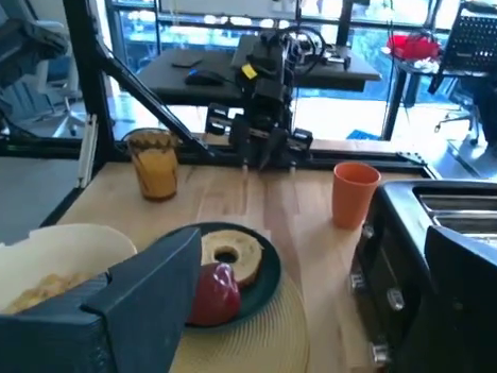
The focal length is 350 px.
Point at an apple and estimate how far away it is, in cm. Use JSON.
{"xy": [216, 308], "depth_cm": 38.7}
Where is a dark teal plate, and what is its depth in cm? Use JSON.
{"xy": [258, 293], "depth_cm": 46.7}
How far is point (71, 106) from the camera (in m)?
2.46
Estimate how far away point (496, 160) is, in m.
3.01
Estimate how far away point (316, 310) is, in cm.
46.6
